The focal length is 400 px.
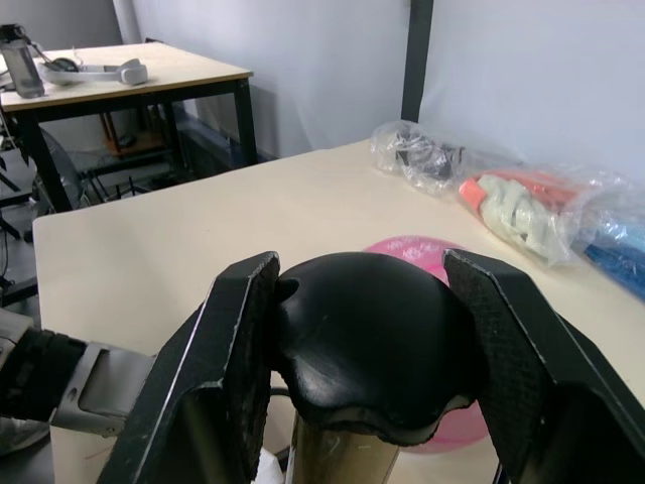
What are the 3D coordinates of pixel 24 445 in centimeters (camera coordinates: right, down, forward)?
(-77.8, 53.5, 101.7)

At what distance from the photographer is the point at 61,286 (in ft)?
1.764

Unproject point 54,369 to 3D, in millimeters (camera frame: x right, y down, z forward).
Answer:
(-191, 92, 277)

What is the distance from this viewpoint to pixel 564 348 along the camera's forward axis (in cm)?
6.0

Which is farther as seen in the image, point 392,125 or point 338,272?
point 392,125

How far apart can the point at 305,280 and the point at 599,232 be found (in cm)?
60.3

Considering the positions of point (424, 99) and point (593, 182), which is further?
point (424, 99)

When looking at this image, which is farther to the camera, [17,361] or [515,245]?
[515,245]

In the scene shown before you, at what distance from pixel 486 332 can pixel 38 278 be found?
0.650m

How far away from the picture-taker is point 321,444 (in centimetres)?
9.2

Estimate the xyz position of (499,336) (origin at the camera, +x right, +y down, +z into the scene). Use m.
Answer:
(0.031, 0.017, 0.069)

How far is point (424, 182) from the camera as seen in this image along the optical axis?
2.430ft

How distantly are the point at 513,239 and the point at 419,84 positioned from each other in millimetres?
621

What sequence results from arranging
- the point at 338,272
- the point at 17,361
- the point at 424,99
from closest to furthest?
the point at 338,272 < the point at 17,361 < the point at 424,99

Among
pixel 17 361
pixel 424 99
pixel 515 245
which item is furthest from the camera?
pixel 424 99

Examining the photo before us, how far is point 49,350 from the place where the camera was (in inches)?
11.03

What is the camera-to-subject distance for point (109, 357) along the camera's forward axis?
30.3 cm

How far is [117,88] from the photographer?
1319 millimetres

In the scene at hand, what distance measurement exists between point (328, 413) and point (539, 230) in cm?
57.5

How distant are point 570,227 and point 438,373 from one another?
0.581m

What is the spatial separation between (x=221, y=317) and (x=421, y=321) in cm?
3.7

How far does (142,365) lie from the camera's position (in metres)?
0.312

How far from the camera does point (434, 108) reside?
102.5cm
